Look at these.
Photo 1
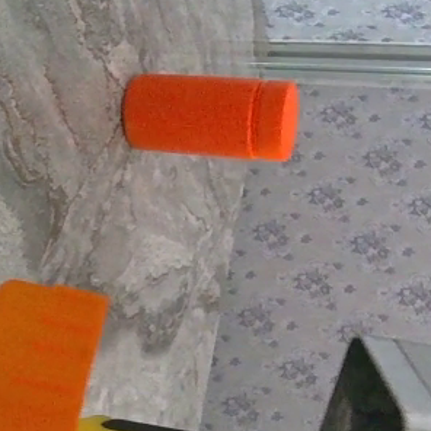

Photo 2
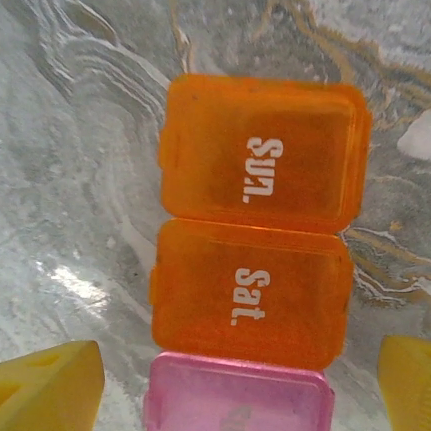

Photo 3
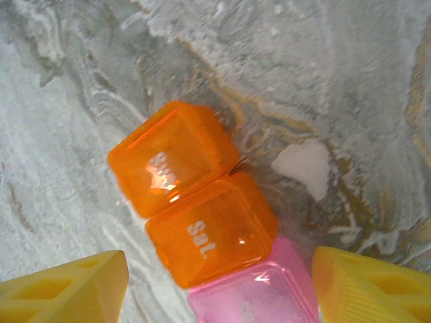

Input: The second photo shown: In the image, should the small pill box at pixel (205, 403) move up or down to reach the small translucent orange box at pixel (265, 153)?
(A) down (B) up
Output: (B)
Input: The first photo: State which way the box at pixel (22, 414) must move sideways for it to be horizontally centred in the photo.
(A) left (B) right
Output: (B)
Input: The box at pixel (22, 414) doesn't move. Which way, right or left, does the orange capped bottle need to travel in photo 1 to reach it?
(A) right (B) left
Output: (B)
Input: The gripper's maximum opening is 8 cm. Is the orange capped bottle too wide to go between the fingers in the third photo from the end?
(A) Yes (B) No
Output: (B)
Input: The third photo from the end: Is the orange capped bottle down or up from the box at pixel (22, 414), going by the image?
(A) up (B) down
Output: (A)
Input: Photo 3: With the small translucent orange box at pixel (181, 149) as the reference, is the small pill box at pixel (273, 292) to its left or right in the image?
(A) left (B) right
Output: (B)
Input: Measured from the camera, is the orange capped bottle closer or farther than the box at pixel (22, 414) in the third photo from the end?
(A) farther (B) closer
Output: (A)
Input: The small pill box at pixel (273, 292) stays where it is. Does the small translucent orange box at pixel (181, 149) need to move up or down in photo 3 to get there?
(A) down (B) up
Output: (A)
